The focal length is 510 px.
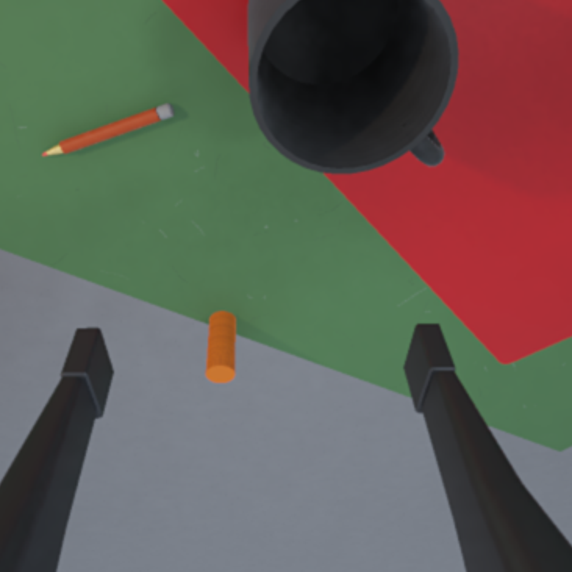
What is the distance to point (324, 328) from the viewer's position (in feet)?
1.444

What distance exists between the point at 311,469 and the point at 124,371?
1.058m

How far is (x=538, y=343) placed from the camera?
0.469 m

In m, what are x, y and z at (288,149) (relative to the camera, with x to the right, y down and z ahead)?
(0.001, -0.058, 0.214)

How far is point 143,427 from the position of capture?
6.748ft

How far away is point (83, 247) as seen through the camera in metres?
0.362

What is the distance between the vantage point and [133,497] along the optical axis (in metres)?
2.495

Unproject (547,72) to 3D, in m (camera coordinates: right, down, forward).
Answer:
(0.150, -0.123, 0.293)

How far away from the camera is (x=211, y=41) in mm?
268

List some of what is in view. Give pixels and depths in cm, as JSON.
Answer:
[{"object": "pen", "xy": [113, 130], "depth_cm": 29.3}, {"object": "cylinder", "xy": [221, 347], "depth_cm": 39.0}, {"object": "mug", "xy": [347, 52], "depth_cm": 27.3}]

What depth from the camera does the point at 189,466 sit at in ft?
7.558

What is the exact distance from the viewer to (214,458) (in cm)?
226.5

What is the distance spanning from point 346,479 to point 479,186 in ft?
7.685

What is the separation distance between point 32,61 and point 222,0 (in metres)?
0.111
